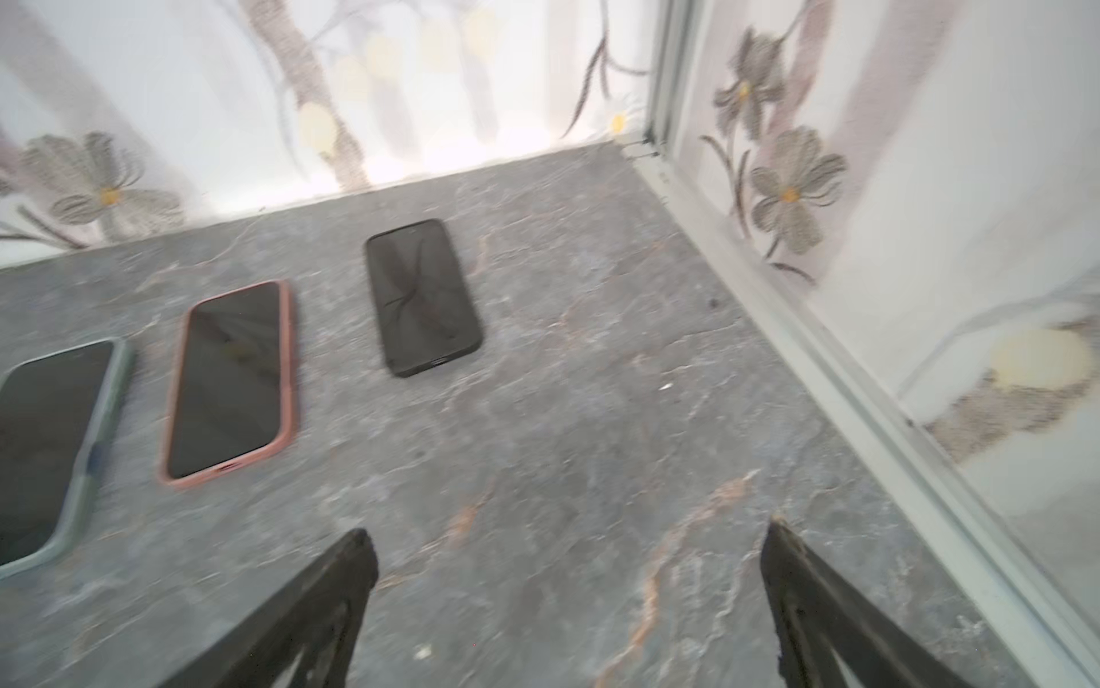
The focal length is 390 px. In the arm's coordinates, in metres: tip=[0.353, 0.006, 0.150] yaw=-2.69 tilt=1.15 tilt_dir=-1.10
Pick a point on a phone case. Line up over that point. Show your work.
Phone case: pixel (284, 436)
Going straight down, the gripper lands at: (574, 616)
Gap right in the picture: about -0.191 m
Gap up in the picture: about 0.094 m
Picture right, in the arm's axes = (cos(yaw), sin(yaw)) = (cos(-2.69), sin(-2.69)) = (-0.900, -0.436)
Picture up, in the arm's axes = (-sin(yaw), cos(yaw)) = (0.436, -0.900)
Move = gap right * picture right + gap up * picture up = -0.191 * (-0.900, -0.436) + 0.094 * (0.436, -0.900) = (0.213, -0.001) m
New position = tip + move = (0.353, 0.006) + (0.213, -0.001) = (0.566, 0.005) m
Distance to move = sqrt(0.213^2 + (-0.001)^2) = 0.213 m
Lined up before moving (within 0.02 m)? 0.213 >= 0.02, so no
